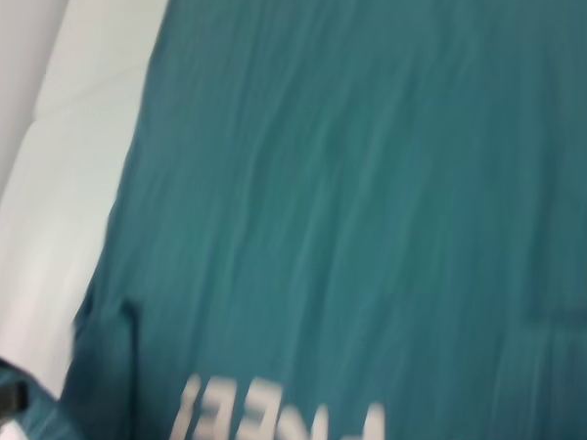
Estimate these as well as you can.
The estimated depth of the point at (194, 103) from the camera is 0.524 meters.
Between the point at (563, 173) and the point at (139, 164), the distance is 0.395 meters.
The distance from the camera to the point at (129, 330) comes out to 0.469 meters.
Looking through the camera, the point at (94, 259) is about 0.558 meters away.
Seen from the camera, the point at (139, 164) lies at a depth of 0.555 meters.
From the lens, the point at (543, 19) is about 0.294 meters away.
